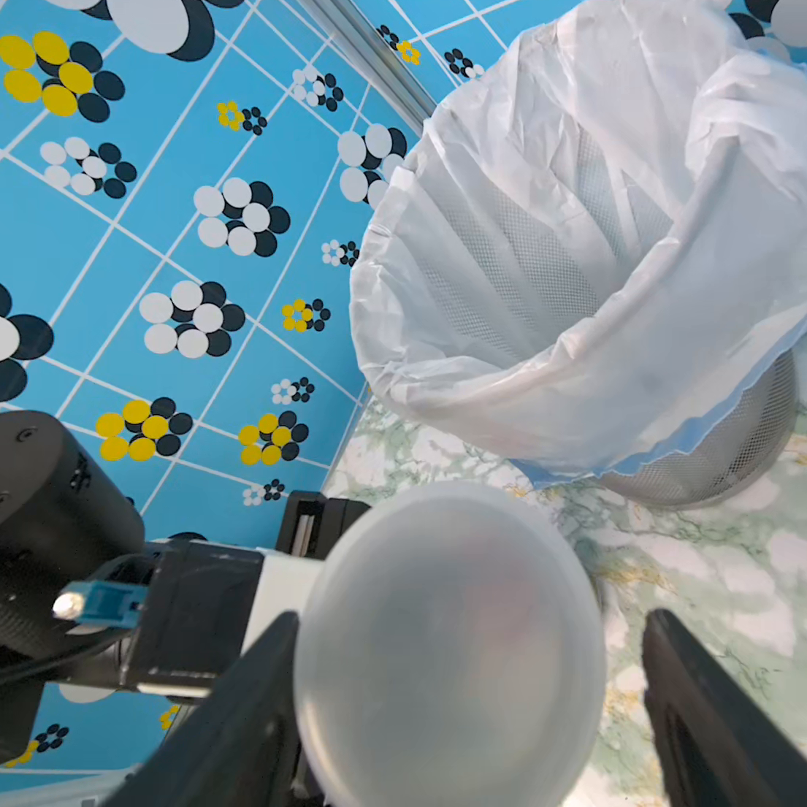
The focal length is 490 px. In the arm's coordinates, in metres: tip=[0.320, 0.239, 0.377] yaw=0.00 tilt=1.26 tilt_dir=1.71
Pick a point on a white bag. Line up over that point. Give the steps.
White bag: at (650, 196)
Spot straight below the gripper: (673, 803)
Offset right in the image ≈ 0.092 m, ignoring height (the point only appears left of the landing spot because of the viewpoint)
Offset up in the image ≈ 0.285 m
Image right, in the arm's axes = (cos(yaw), sin(yaw)) = (cos(0.00), sin(0.00)) = (1.000, 0.000)
Image up, in the arm's axes = (-sin(yaw), cos(yaw)) = (0.000, 1.000)
Move = offset right × image right + offset up × image up = 0.092 × (1.000, 0.000) + 0.285 × (0.000, 1.000) = (0.092, 0.285) m
New position = tip + move = (0.320, 0.239) + (0.092, 0.285) = (0.412, 0.524) m
Length of the move = √(0.092² + 0.285²) = 0.299 m
Lined up before the move (within 0.02 m)? 0.299 ≥ 0.02, so no
